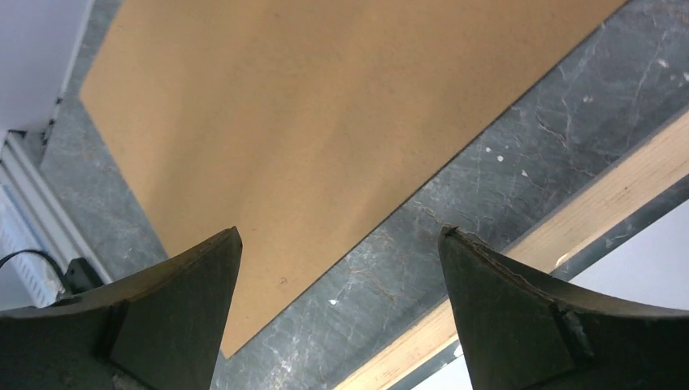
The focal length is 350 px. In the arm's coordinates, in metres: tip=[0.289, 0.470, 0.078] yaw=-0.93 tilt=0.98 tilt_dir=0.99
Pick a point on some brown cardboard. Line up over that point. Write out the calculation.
Brown cardboard: pixel (283, 110)
Where the gripper would land: (390, 225)
Error right in the image ~ -0.076 m
Error up in the image ~ 0.077 m
Image right, in the arm's axes = (cos(yaw), sin(yaw)) = (cos(-0.93), sin(-0.93)) = (0.598, -0.802)
Image up, in the arm's axes = (-sin(yaw), cos(yaw)) = (0.802, 0.598)
Move = error right * image right + error up * image up = -0.076 * (0.598, -0.802) + 0.077 * (0.802, 0.598) = (0.016, 0.107) m
New position = tip + move = (0.289, 0.470) + (0.016, 0.107) = (0.305, 0.577) m
Distance to move = sqrt(0.016**2 + 0.107**2) = 0.108 m
Lined up before moving (within 0.02 m)? 0.108 >= 0.02, so no
